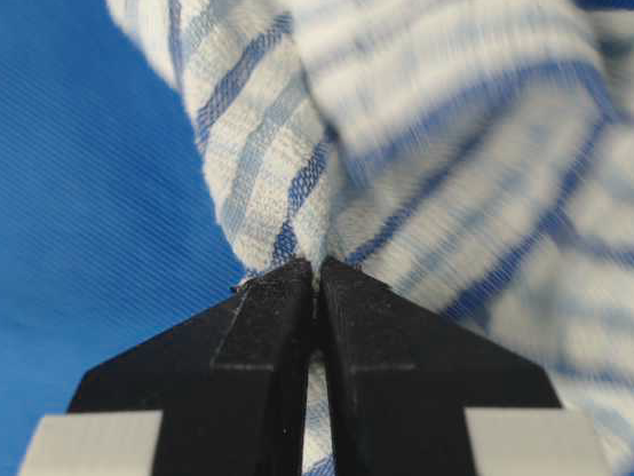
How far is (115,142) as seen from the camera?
18.2 cm

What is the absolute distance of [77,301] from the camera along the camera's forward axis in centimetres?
18.5

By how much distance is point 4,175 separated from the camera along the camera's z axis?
183 millimetres

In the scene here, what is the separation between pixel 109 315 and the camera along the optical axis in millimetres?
185

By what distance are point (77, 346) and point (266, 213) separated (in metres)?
0.061

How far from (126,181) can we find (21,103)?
0.104ft

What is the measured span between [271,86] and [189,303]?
2.24 inches

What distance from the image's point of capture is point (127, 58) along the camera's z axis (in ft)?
0.599

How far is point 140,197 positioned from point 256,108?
0.038 m

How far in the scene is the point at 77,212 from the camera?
183mm

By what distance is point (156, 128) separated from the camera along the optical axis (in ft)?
0.599

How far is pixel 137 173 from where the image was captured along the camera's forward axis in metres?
0.183

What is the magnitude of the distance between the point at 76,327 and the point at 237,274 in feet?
0.140

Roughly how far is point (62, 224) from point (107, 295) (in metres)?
0.021

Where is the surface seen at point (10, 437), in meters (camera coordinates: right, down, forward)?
(-0.078, 0.051, 0.188)

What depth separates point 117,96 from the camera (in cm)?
18.2

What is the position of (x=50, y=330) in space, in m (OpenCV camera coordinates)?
(-0.067, 0.023, 0.186)

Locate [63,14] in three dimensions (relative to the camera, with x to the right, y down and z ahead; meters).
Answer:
(-0.062, -0.055, 0.182)
